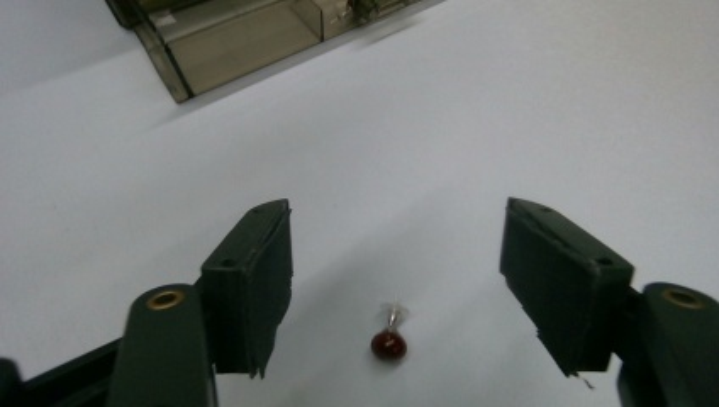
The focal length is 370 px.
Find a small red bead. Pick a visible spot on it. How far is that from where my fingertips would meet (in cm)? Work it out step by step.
Where the fingertips would meet: at (391, 228), depth ≈ 11.4 cm
Small red bead: at (387, 343), depth ≈ 11.9 cm
Ahead = object depth - fingertip depth = 11.9 - 11.4 = 0.5 cm
Right of the fingertips ≈ -0.1 cm
Down from the fingertips ≈ 3.8 cm
Total distance = √(ahead² + right² + down²) = √(0.5² + (-0.1)² + 3.8²) = 3.8 cm
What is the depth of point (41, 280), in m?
0.130
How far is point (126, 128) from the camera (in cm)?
16.4
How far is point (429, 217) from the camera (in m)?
0.148
